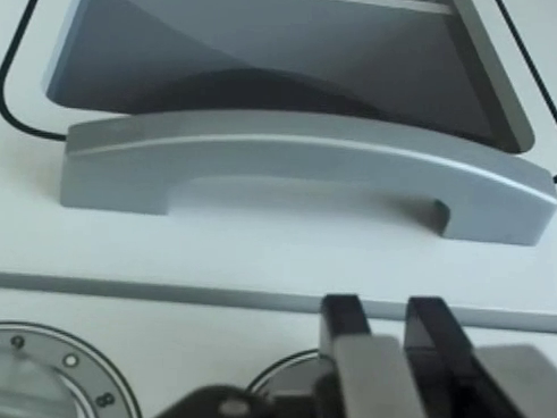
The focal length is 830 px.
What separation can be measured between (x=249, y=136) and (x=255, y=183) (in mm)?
29

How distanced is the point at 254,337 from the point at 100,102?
150 millimetres

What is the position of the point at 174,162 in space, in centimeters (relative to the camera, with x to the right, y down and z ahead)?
(-2.4, -1.1, 19.3)

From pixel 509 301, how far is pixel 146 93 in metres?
0.16

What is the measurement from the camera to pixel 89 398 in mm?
169

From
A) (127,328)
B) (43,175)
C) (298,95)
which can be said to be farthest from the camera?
(298,95)

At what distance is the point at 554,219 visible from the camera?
0.23 m

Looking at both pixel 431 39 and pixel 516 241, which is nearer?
pixel 516 241

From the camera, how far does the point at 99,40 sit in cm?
29.7

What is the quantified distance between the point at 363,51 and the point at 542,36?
0.204ft

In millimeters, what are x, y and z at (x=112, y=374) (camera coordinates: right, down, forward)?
(-35, 35, 175)

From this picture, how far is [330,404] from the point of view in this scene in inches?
4.87

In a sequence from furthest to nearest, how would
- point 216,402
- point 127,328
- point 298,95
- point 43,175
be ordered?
point 298,95, point 43,175, point 127,328, point 216,402

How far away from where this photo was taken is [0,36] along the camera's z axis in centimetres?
23.6

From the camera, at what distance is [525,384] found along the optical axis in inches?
5.13

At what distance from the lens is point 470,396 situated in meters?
0.14

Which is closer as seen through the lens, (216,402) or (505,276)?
(216,402)

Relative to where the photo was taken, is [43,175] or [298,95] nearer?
[43,175]

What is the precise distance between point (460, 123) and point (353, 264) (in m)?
0.10

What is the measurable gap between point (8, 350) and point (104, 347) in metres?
0.02

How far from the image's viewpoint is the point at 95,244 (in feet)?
0.64

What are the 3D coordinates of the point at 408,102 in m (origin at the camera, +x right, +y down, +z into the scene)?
(0.048, -0.040, 0.315)

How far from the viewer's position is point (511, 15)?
0.29 metres
